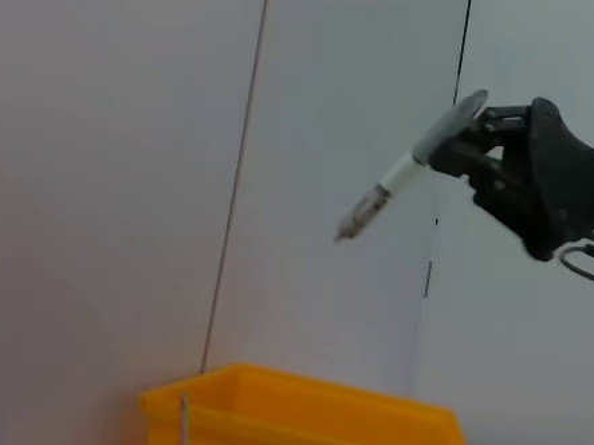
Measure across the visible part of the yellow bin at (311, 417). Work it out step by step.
Actual span: about 21.4 cm
Opposite edges: (142, 407), (440, 407)
Span in pixels = 440 - 142 = 298 px
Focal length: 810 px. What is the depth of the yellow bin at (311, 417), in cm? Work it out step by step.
Distance from the camera = focal length * actual span / span in pixels = 810 * 21.4 / 298 = 58.2 cm
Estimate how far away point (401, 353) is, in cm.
94.9
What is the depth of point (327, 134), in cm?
75.1
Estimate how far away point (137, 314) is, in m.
0.560
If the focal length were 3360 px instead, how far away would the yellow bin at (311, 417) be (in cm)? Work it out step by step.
Distance from the camera = focal length * actual span / span in pixels = 3360 * 21.4 / 298 = 241.3 cm
